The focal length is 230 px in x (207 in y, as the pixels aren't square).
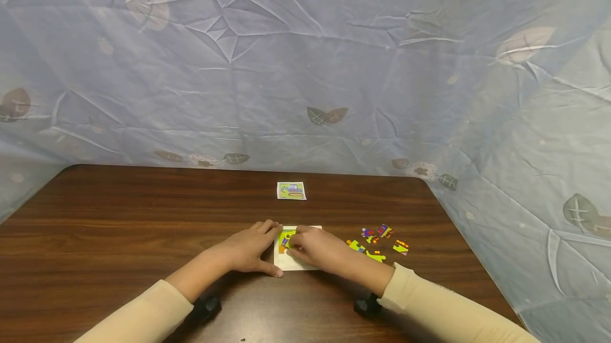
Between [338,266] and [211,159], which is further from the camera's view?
[211,159]

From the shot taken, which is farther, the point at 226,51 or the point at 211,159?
the point at 211,159

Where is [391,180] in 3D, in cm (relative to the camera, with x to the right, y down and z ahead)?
(26.9, 3.2, 72.2)

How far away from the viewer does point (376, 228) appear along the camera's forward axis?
55.5 cm

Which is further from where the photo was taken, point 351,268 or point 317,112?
point 317,112

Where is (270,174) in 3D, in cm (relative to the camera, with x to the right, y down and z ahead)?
(-10.1, 1.3, 66.4)

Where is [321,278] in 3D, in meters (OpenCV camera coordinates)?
(0.030, 0.234, 0.449)

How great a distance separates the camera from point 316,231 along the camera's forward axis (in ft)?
1.39

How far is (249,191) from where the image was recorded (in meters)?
0.60

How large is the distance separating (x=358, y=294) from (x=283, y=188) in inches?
12.53

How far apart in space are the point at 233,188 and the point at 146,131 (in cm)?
24.1

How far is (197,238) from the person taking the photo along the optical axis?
0.48m

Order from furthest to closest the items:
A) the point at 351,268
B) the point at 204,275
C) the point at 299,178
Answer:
1. the point at 299,178
2. the point at 351,268
3. the point at 204,275

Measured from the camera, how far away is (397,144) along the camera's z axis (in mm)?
614

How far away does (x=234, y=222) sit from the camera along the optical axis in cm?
52.7

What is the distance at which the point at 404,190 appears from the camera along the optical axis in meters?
0.69

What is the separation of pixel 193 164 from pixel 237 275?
13.89 inches

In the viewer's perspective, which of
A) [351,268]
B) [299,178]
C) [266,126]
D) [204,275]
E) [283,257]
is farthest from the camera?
[299,178]

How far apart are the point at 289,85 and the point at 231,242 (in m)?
0.34

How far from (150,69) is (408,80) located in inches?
19.20

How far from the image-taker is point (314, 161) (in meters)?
0.64

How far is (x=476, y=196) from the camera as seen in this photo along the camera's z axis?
55.1 cm

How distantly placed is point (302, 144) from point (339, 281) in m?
0.35
